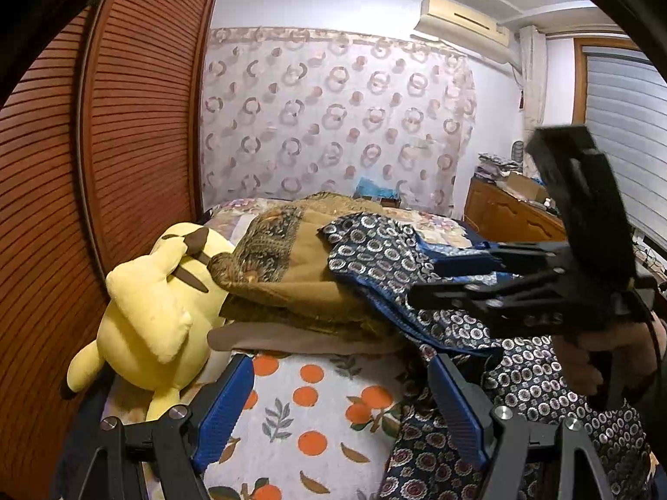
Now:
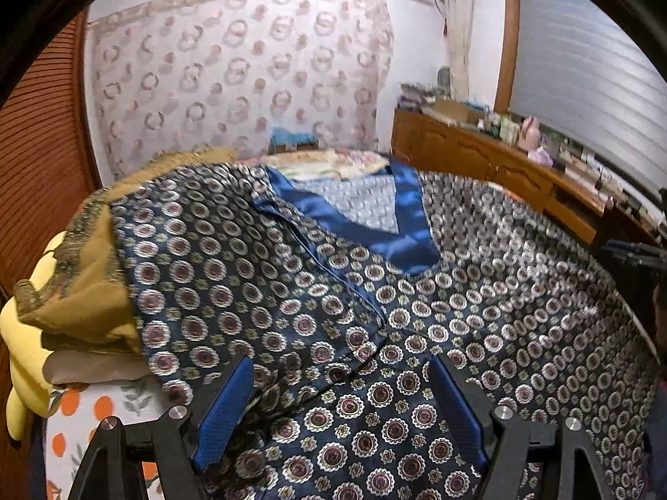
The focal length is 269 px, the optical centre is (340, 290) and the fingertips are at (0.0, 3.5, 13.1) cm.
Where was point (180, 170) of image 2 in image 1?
[365, 215]
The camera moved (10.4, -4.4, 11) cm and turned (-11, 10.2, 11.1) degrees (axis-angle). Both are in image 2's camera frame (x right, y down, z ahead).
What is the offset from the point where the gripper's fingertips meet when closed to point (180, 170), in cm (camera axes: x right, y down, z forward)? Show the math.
In image 1: (365, 215)
Lens distortion: too large to triangulate
Estimated depth ~ 20.3 cm
Right of the camera ~ -15.1 cm
Down from the camera ~ -11.4 cm
From the fingertips = (right, down, depth) - fingertips = (-15.1, -11.4, 20.3) - (0.0, 3.5, 13.1) = (-15.1, -14.9, 7.2) cm
Is that point where the fingertips would close? no
